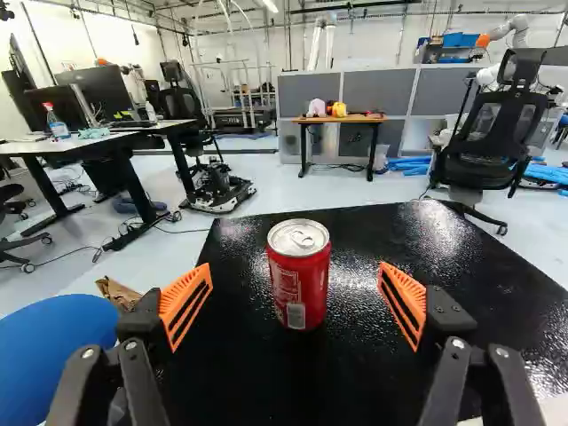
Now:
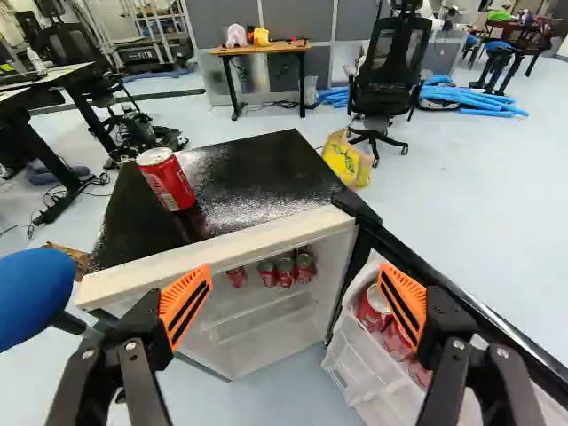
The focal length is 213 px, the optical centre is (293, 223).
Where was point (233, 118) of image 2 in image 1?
[300, 175]
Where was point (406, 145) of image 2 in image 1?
[504, 224]
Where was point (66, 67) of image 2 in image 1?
[172, 121]
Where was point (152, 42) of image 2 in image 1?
[241, 111]
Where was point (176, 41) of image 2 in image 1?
[260, 111]
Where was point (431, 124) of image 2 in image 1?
[527, 204]
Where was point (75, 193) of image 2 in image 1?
[148, 226]
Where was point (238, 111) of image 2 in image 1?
[305, 169]
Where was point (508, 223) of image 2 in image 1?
out of view
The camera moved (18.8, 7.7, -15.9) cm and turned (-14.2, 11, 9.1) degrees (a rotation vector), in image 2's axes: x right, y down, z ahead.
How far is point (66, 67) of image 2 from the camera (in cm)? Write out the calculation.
In image 1: (172, 121)
Lens distortion: too large to triangulate
Depth by eye ≈ 157.1 cm
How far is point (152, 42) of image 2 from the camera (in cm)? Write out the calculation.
In image 1: (241, 111)
Lens distortion: small
Without the rotation = (241, 111) rotated by (14.2, -11, -9.1) degrees = (152, 34)
Shift in y = 34 − 42 = -8 px, too small to triangulate
Depth by eye ≈ 408.5 cm
